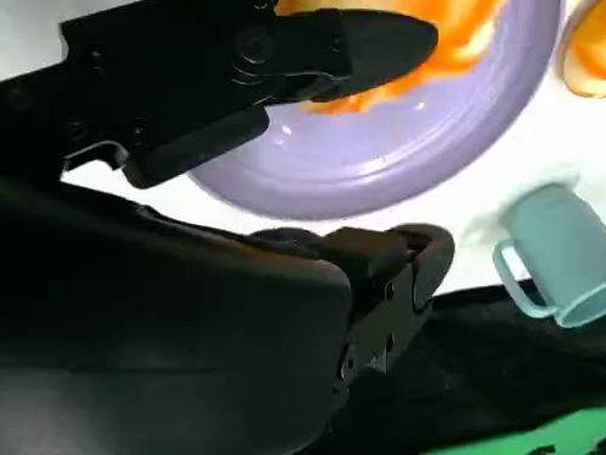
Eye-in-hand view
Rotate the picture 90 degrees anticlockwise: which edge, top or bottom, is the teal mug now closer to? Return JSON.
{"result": "top"}

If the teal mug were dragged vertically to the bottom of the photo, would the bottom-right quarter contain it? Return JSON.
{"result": "yes"}

